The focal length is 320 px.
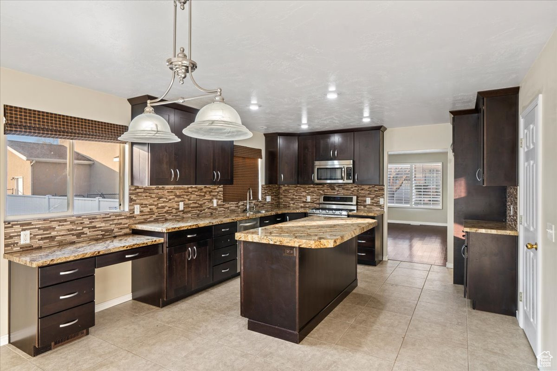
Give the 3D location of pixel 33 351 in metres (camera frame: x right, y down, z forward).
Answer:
(-1.99, 1.35, 2.60)

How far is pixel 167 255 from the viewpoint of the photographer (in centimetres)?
357

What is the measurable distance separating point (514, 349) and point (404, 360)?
38.7 inches

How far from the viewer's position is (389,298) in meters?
3.86

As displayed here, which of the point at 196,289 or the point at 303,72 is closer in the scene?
the point at 303,72

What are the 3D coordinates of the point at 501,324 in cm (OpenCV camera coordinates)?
(218, 136, 314)

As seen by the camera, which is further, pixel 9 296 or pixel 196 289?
pixel 196 289

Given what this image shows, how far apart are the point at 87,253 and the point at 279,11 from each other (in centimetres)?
254

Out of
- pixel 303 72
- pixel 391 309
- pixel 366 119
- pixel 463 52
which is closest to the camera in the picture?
pixel 463 52

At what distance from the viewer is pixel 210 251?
417 cm

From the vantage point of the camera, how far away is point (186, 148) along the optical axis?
415 centimetres

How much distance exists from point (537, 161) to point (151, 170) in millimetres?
3695

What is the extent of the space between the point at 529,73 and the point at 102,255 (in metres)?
4.16

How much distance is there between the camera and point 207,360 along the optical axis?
8.29 ft

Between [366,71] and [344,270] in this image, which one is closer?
[366,71]

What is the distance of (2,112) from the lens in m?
2.77

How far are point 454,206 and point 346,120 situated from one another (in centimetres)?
199

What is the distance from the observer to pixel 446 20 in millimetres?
1953

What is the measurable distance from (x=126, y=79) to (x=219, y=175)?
1985 millimetres

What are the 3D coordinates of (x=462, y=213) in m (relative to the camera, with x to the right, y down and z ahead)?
(2.50, 0.38, 4.36)

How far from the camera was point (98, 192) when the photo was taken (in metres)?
3.63

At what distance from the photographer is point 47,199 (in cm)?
317

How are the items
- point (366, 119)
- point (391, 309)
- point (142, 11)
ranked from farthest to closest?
1. point (366, 119)
2. point (391, 309)
3. point (142, 11)
